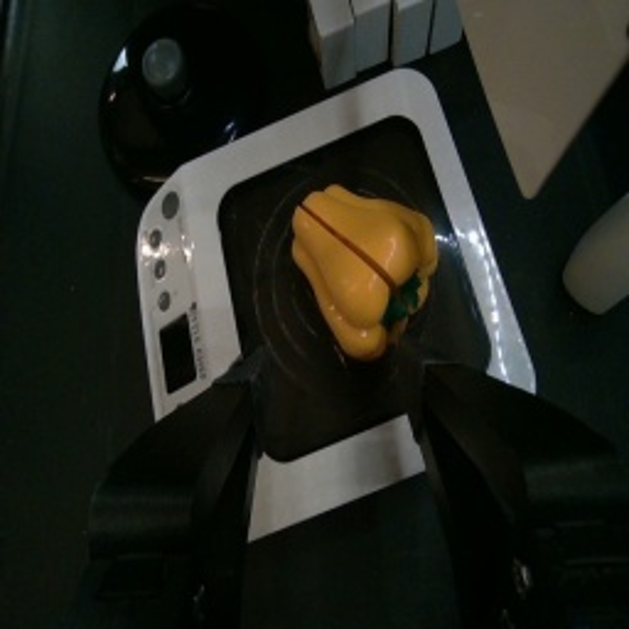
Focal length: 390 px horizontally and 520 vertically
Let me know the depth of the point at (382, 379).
7.5 in

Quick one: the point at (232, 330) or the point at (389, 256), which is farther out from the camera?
the point at (232, 330)

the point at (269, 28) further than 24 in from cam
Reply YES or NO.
NO

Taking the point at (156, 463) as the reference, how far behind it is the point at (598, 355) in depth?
4.8 in

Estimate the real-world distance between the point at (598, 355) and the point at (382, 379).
4.6 in

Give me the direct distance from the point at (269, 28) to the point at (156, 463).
10.9 in

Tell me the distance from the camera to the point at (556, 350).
8.0 in

